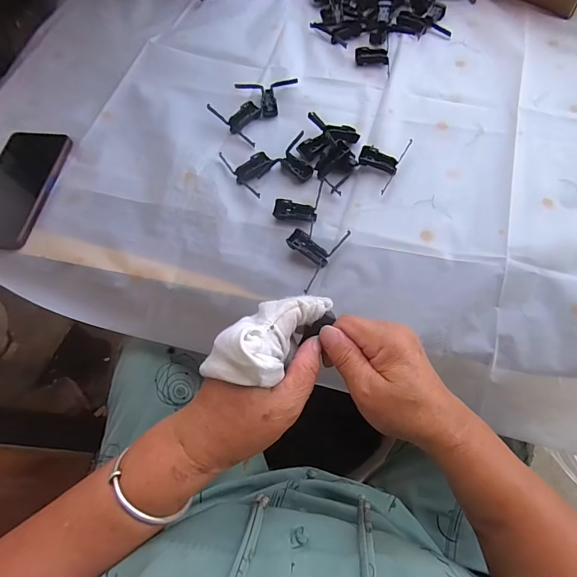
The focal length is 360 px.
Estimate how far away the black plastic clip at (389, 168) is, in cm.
44.1
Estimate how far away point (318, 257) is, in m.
0.39
